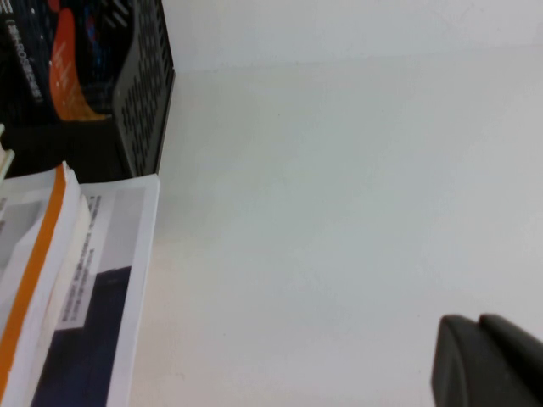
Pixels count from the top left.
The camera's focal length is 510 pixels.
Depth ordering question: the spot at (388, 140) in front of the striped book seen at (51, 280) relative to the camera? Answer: no
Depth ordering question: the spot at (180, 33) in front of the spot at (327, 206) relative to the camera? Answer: no
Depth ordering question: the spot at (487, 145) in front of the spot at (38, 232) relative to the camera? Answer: no
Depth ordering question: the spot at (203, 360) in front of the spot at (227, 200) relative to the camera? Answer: yes
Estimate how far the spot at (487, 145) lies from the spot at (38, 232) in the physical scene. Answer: The estimated distance from the spot at (487, 145) to the spot at (38, 232) is 35.9 cm.
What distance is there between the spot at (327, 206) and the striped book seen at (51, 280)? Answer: The segment joining the spot at (327, 206) and the striped book seen at (51, 280) has a length of 20.7 cm.
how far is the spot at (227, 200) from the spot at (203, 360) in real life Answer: The spot at (227, 200) lies at a distance from the spot at (203, 360) of about 14.3 cm.
